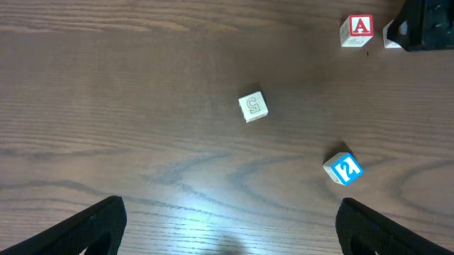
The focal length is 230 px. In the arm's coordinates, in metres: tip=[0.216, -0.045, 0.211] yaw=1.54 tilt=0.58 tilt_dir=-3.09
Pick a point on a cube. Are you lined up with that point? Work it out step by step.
Cube: at (357, 27)
Going straight down, the gripper lands at: (236, 172)
Error right in the image ≈ 0.153 m
Error up in the image ≈ 0.188 m
Image right, in the arm's axes = (cos(yaw), sin(yaw)) = (cos(1.54), sin(1.54)) = (0.031, 1.000)
Image up, in the arm's axes = (-sin(yaw), cos(yaw)) = (-1.000, 0.031)
Move = error right * image right + error up * image up = 0.153 * (0.031, 1.000) + 0.188 * (-1.000, 0.031) = (-0.183, 0.159) m
Goal = tip + move = (0.216, -0.045) + (-0.183, 0.159) = (0.033, 0.114) m
Distance to move = sqrt((-0.183)^2 + 0.159^2) = 0.242 m
Lined up (within 0.02 m)? 0.242 >= 0.02, so no
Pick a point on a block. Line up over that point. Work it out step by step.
Block: at (254, 109)
Going straight down, the gripper lands at: (236, 172)
Error right in the image ≈ 0.023 m
Error up in the image ≈ 0.081 m
Image right, in the arm's axes = (cos(yaw), sin(yaw)) = (cos(1.54), sin(1.54)) = (0.031, 1.000)
Image up, in the arm's axes = (-sin(yaw), cos(yaw)) = (-1.000, 0.031)
Move = error right * image right + error up * image up = 0.023 * (0.031, 1.000) + 0.081 * (-1.000, 0.031) = (-0.080, 0.026) m
Goal = tip + move = (0.216, -0.045) + (-0.080, 0.026) = (0.136, -0.019) m
Distance to move = sqrt((-0.080)^2 + 0.026^2) = 0.084 m
Lined up to begin with (within 0.02 m)? 0.084 >= 0.02, so no
